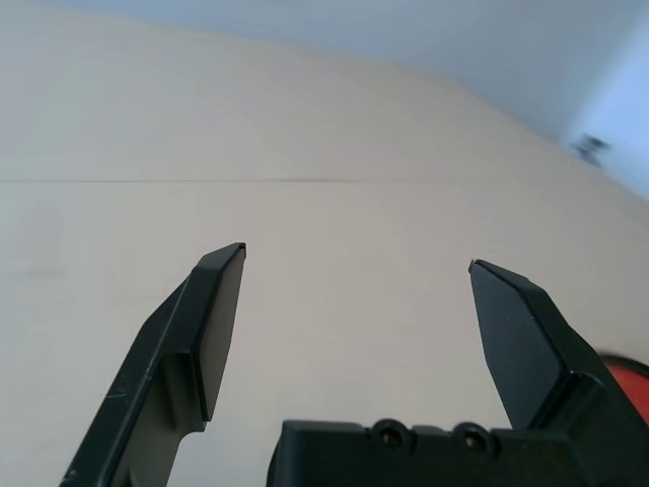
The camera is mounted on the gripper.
[INFO] depth of point 397,413: 251 mm.
[INFO] point 492,423 z-depth: 260 mm.
[INFO] point 495,411 depth (from camera): 264 mm.
